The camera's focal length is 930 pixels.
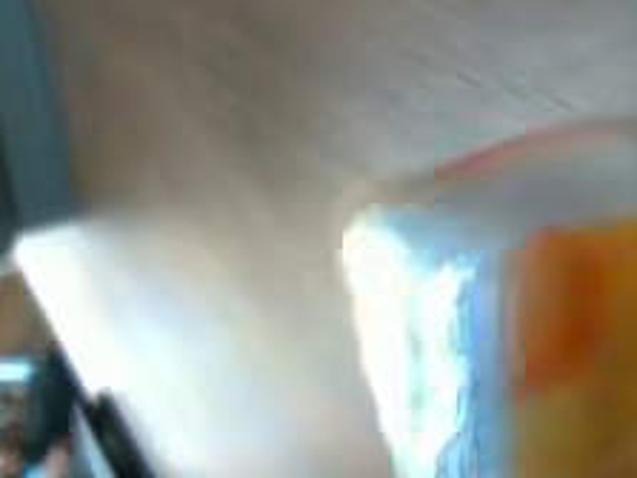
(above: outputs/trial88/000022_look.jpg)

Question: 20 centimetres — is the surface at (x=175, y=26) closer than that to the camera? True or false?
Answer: false

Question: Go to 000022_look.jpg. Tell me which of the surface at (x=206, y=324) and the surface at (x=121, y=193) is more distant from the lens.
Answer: surface at (x=121, y=193)

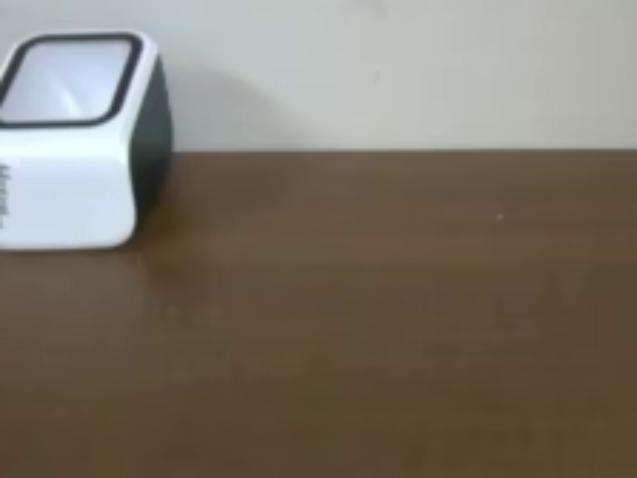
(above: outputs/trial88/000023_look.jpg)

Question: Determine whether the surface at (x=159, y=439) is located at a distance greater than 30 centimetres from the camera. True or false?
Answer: true

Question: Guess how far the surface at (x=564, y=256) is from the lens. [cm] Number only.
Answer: 49.1

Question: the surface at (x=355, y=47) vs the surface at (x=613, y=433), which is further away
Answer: surface at (x=355, y=47)

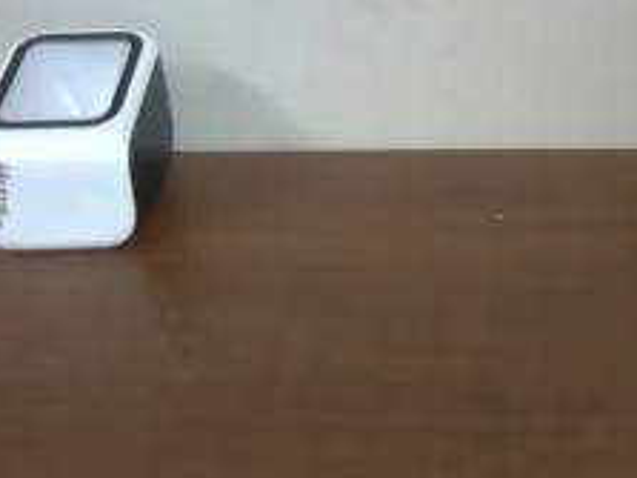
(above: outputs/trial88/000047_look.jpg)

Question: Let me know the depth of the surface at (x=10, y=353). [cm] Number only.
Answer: 46.7

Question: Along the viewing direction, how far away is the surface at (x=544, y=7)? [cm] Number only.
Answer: 57.6

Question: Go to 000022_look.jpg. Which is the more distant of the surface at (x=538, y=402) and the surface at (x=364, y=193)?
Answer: surface at (x=364, y=193)

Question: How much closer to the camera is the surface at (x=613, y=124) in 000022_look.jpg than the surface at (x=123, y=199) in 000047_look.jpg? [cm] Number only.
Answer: 40.4

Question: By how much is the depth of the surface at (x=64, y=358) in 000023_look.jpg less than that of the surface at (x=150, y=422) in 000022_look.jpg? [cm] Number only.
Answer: 7.6

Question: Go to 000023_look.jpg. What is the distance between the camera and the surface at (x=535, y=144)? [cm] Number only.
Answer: 62.2

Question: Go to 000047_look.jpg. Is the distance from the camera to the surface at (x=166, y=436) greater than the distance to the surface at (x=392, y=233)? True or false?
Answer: false

